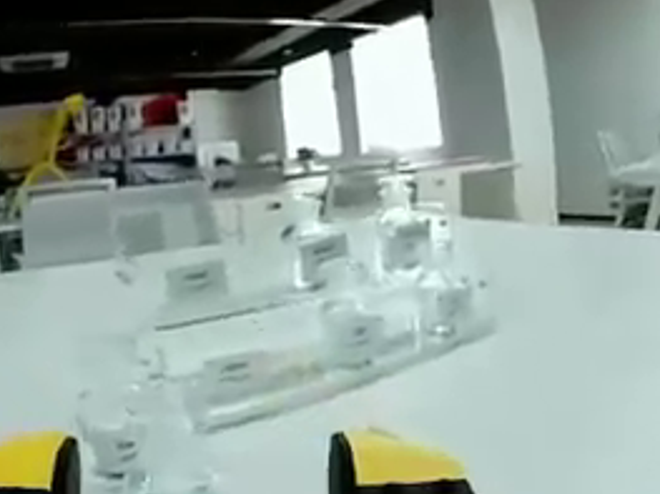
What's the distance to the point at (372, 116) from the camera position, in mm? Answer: 5600
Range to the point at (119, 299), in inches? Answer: 29.6
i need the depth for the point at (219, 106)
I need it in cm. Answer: 564.1
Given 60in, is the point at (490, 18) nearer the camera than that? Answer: Nope
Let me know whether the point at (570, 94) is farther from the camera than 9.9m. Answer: Nope
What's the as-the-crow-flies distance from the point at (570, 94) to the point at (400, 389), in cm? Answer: 529.2
